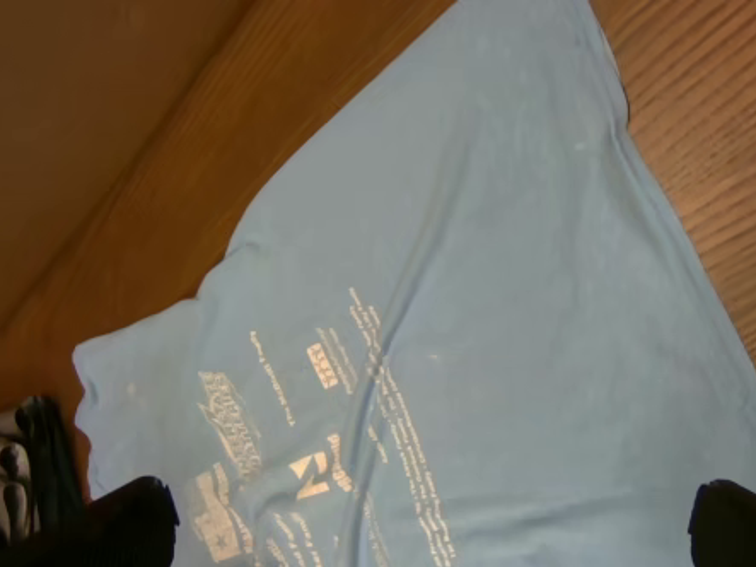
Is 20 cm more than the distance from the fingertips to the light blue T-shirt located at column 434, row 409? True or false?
False
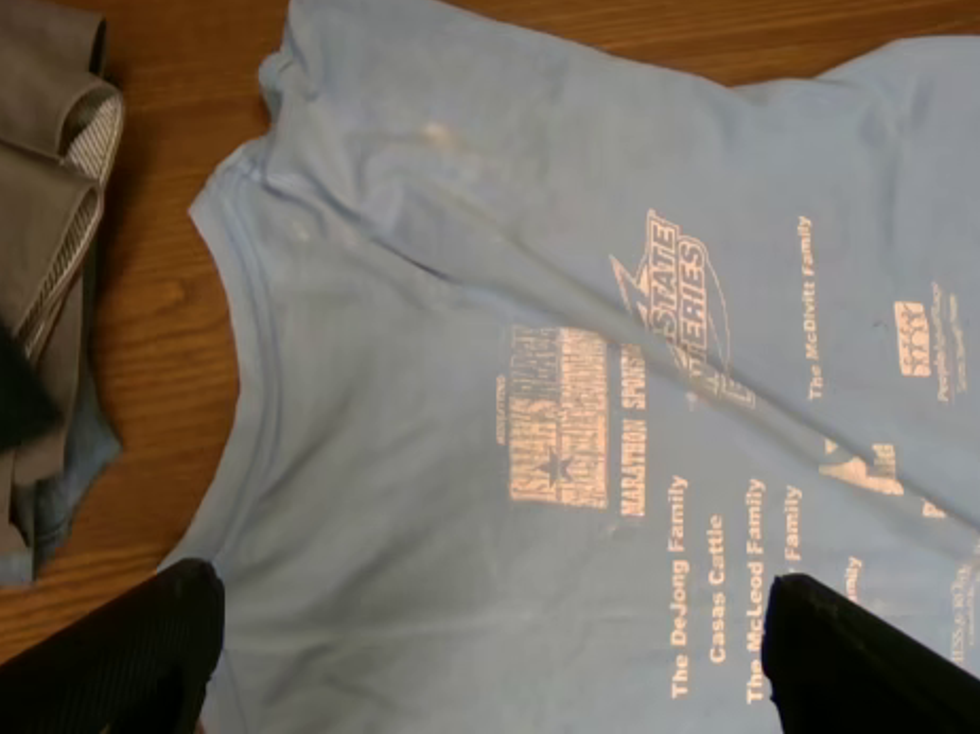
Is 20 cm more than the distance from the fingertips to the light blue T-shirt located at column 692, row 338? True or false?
False
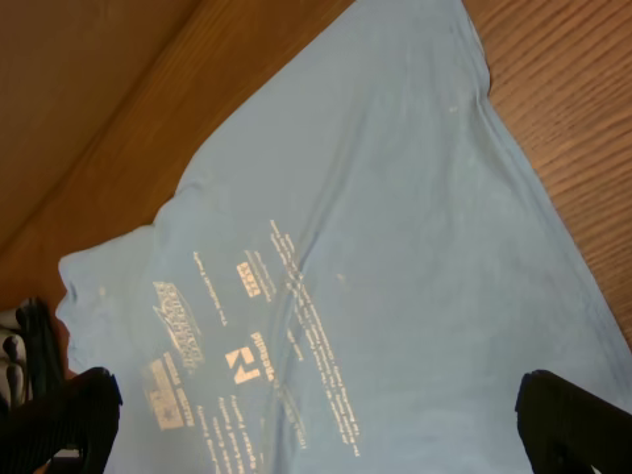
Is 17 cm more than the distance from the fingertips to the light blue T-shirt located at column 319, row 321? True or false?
False
